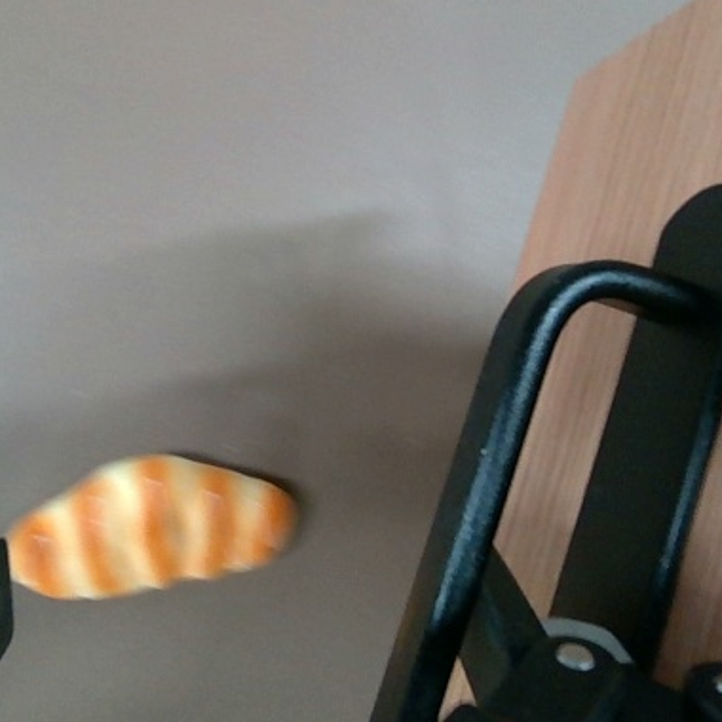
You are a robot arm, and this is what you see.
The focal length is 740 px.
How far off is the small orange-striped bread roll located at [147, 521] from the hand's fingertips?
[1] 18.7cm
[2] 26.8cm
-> 1
